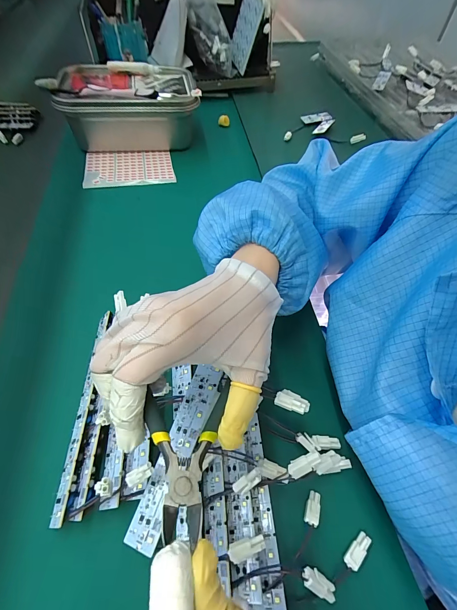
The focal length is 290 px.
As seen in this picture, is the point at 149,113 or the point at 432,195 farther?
the point at 149,113

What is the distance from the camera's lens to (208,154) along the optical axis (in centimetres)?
60.8

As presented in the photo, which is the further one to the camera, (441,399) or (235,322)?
(441,399)

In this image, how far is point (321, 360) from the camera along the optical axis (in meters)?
0.332

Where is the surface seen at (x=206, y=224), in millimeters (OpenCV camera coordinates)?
(-19, -72, 258)

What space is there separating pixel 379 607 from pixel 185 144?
0.665 metres

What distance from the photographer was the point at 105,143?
0.531 m

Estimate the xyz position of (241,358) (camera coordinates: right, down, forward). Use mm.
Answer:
(7, 32, 171)

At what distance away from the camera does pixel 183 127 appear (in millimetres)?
528

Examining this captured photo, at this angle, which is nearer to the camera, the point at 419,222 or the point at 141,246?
the point at 419,222

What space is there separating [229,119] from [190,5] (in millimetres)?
266

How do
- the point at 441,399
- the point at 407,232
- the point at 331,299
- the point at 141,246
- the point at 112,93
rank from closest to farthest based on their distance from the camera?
the point at 441,399, the point at 407,232, the point at 331,299, the point at 112,93, the point at 141,246

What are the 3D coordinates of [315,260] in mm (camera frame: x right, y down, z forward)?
(85, -43, 284)

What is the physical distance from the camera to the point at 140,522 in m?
0.211

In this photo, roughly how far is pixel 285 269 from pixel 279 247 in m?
0.020

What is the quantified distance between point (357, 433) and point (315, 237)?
0.176 metres

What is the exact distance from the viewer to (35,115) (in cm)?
61.0

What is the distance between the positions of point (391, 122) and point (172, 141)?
45.9cm

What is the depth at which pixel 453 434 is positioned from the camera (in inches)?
6.40

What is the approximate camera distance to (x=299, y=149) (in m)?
0.593

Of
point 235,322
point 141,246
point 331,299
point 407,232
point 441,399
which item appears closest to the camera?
point 235,322

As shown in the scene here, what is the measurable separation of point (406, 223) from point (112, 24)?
28.42 inches

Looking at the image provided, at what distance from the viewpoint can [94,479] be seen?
0.792 feet
